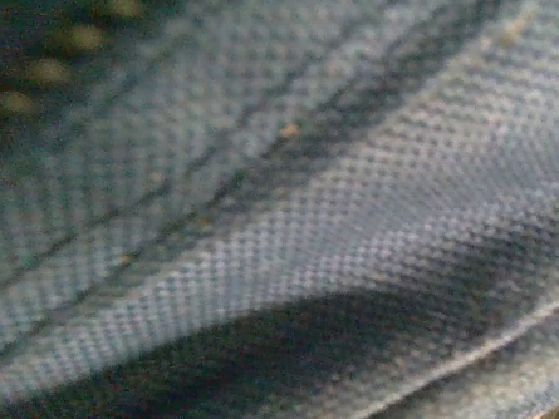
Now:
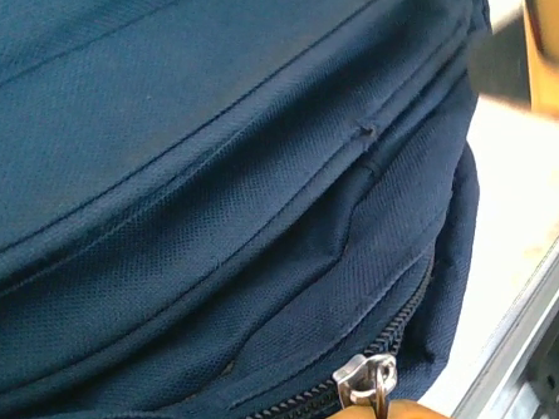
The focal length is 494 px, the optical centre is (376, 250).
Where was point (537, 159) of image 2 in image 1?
hidden
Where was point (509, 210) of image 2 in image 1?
hidden
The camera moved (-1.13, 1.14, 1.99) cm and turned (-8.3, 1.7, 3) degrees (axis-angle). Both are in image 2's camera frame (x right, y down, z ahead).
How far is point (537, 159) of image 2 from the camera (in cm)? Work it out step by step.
Same point in image 1: hidden, so can't triangulate
Depth ≈ 36.5 cm
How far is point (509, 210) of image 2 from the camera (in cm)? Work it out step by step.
Same point in image 1: hidden, so can't triangulate
Depth ≈ 33.6 cm
